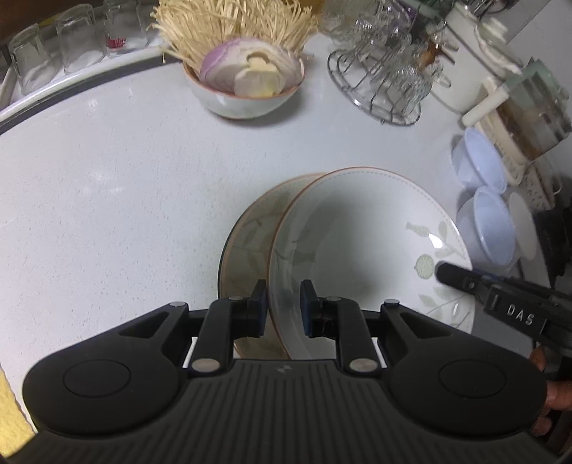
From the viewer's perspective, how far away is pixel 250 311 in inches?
4.02

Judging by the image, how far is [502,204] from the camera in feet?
1.00

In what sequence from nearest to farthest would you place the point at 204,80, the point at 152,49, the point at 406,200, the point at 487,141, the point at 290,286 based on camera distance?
the point at 290,286
the point at 204,80
the point at 406,200
the point at 152,49
the point at 487,141

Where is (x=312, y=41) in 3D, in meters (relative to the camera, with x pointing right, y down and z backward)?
(0.045, -0.294, -0.357)

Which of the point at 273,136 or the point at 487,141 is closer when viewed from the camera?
the point at 273,136

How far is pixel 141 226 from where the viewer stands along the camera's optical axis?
0.20 metres

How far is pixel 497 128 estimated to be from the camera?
39.7 cm

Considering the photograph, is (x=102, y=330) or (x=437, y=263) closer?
(x=102, y=330)

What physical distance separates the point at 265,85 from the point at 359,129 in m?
0.16

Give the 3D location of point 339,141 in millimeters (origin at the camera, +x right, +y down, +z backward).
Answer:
(63, -95, -295)

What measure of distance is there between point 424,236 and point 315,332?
154 mm

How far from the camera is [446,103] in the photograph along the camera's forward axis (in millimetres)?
412

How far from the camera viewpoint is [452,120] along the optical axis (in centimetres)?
40.8

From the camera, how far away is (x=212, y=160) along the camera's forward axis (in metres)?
0.24

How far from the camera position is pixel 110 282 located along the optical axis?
0.18 meters

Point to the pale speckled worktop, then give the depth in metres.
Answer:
[106, 200], 0.200 metres

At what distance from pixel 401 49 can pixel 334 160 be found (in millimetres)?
171
